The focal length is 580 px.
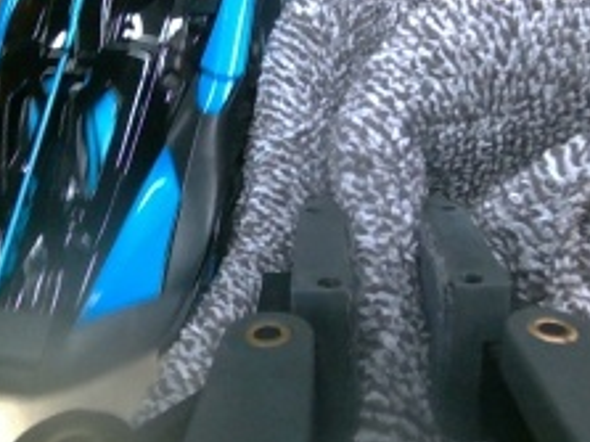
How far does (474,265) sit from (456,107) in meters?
0.026

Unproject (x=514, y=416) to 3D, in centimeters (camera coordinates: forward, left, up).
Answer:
(6.2, -2.4, -2.2)

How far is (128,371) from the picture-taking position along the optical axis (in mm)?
124

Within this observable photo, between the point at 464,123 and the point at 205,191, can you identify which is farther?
the point at 205,191

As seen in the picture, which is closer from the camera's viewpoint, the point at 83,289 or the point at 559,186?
the point at 559,186

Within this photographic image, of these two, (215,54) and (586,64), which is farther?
(215,54)

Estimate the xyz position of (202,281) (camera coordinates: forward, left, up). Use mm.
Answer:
(94, 15, -10)

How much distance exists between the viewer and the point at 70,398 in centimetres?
12.4

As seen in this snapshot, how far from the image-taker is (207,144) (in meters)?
0.110

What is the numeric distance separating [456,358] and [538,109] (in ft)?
0.132

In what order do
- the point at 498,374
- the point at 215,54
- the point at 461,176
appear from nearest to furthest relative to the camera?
the point at 498,374, the point at 461,176, the point at 215,54

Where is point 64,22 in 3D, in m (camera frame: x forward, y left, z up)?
(0.114, 0.045, 0.039)

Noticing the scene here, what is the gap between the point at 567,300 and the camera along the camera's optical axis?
0.079 m

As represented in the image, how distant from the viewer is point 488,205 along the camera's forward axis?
8.6 centimetres

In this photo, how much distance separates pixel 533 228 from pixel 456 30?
31mm

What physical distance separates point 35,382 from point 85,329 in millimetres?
11

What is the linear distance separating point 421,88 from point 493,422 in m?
0.046

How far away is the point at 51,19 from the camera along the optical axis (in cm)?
11.5

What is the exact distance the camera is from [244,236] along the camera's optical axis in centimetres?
9.1

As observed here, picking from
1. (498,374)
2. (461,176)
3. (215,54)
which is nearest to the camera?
(498,374)

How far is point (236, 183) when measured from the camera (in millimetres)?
113

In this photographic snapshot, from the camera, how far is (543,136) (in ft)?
0.278
